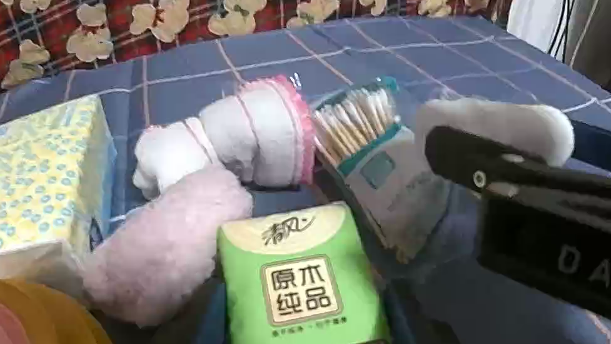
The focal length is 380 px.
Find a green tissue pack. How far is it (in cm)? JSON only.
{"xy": [310, 335], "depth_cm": 10.2}
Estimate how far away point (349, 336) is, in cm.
10.2
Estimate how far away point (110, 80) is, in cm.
35.4
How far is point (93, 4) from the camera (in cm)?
34.6
